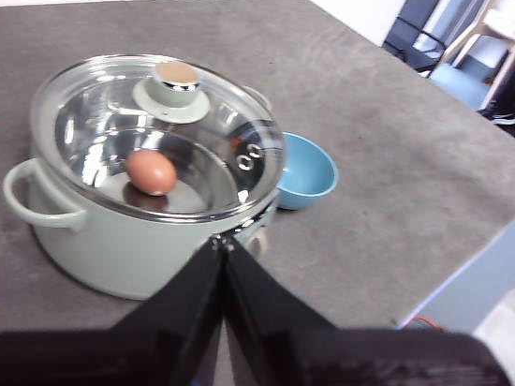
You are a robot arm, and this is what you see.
Which way, left or right, should you tell someone standing in front of the camera and facing it to turn so the steamer is straight ahead?
right
Suppose a half-photo thumbnail must exclude the steamer. Which half, right or left, should it show?
right
A card covers exactly one half of the image, left or right. Which half must it be if the reddish-brown egg seen at (150, 172) is showing?
right
In top-left-origin pixel coordinates, is the y of the reddish-brown egg seen at (150, 172) minus the y of the steamer negative or positive?
negative
